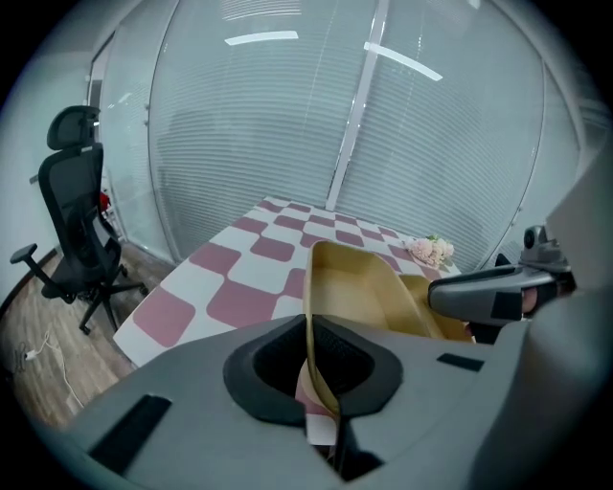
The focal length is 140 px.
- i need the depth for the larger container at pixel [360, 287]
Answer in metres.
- 0.177 m
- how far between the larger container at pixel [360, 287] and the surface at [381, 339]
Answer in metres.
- 0.119 m
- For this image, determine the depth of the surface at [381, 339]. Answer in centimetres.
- 6.3 cm
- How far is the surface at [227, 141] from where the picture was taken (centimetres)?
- 47.0 cm
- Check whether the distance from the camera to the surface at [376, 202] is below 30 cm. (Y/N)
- N
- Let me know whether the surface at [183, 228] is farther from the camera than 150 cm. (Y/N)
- N
